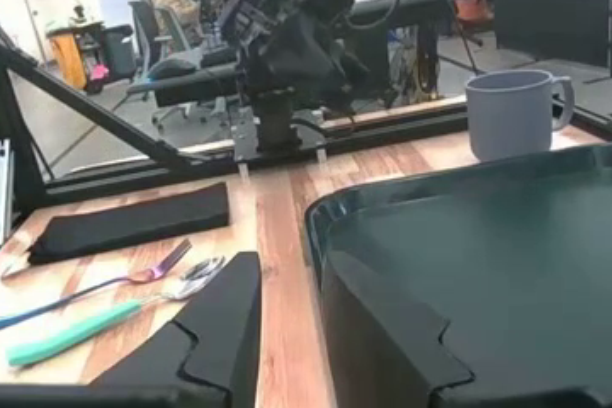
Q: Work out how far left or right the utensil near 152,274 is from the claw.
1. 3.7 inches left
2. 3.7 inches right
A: 1
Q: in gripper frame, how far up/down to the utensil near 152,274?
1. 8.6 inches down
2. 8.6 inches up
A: 1
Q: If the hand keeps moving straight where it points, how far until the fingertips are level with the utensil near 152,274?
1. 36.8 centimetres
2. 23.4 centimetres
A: 1
